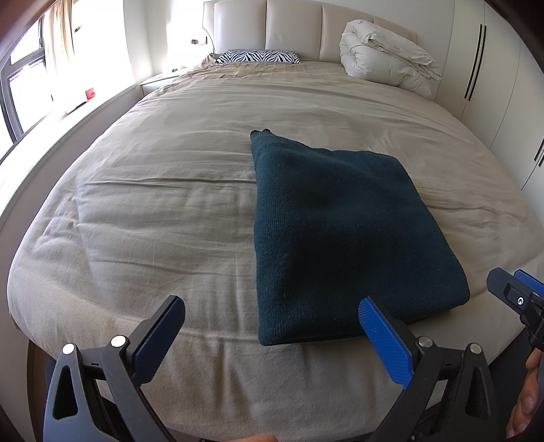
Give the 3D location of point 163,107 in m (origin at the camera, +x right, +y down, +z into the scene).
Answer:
(-0.348, -0.375, 0.554)

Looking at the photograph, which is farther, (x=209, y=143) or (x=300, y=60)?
(x=300, y=60)

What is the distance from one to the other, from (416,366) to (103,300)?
10.53 inches

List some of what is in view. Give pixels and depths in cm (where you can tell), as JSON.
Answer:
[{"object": "zebra-print pillow", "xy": [258, 57], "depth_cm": 118.0}, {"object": "bundled white duvet", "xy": [384, 54]}, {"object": "padded headboard", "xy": [291, 27]}, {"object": "dark teal knit garment", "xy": [343, 233]}, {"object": "beige bed", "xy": [167, 202], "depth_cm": 25.9}]

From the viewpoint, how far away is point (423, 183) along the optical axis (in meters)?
0.327

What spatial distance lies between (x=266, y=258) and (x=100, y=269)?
204 millimetres

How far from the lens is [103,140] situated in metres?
0.444

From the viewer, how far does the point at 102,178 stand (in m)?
0.301

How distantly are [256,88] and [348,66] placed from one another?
0.945m

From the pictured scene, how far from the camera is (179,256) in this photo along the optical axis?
0.213m

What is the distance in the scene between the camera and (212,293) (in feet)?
0.630

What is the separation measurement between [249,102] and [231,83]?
27.3 cm

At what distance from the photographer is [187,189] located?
278mm

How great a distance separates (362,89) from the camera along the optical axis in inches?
32.10

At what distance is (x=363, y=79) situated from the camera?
1022 mm

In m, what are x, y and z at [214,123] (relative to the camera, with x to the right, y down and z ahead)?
(-0.132, -0.227, 0.441)

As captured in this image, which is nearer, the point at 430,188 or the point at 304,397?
the point at 304,397

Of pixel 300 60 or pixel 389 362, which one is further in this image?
pixel 300 60
